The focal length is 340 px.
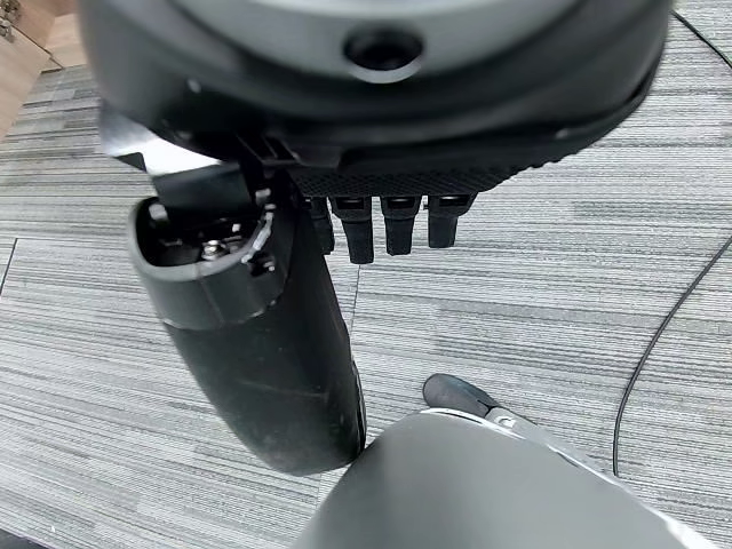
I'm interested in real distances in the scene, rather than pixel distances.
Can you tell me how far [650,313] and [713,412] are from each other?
0.501 ft

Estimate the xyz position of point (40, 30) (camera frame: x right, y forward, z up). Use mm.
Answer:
(-842, 863, 662)

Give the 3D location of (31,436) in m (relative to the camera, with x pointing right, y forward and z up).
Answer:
(-0.701, 0.711, -0.315)

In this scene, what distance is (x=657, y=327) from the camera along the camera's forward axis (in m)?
0.509

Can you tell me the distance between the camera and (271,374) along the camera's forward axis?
7.3cm

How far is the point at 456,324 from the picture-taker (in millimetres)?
564

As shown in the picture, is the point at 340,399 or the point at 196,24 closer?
the point at 196,24

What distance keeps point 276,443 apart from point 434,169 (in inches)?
3.01

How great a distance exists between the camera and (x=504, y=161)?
0.203ft

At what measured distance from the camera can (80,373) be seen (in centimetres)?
70.6

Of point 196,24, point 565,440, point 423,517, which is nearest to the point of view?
point 196,24

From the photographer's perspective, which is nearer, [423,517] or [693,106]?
[423,517]

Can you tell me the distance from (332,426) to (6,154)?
1354mm

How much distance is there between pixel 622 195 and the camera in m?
0.547

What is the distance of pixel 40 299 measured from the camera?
0.780m

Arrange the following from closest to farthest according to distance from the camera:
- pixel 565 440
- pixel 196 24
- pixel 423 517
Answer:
pixel 196 24 < pixel 423 517 < pixel 565 440

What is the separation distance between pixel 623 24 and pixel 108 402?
871mm

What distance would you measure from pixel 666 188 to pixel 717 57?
0.248 m

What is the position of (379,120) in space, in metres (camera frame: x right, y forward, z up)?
(0.002, 0.052, 0.025)

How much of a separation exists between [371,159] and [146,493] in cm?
79.5

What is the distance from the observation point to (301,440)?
90mm

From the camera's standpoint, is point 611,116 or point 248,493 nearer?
point 611,116

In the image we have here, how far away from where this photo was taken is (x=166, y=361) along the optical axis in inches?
25.87
